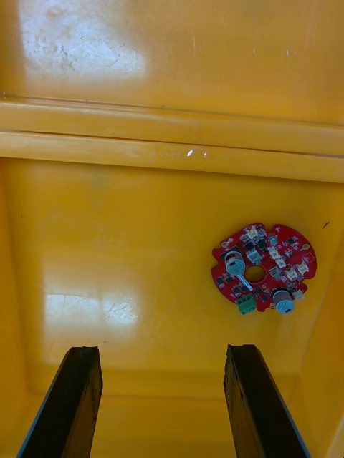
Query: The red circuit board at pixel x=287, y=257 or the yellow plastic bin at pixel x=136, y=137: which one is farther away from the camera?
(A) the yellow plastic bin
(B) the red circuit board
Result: B
